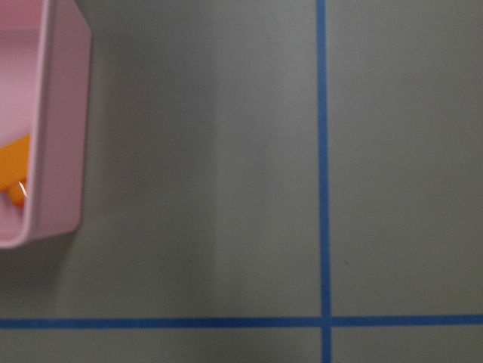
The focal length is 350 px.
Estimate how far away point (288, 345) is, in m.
0.334
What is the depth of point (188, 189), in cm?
35.1
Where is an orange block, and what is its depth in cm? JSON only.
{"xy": [13, 155], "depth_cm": 33.4}
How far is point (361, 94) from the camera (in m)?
0.366
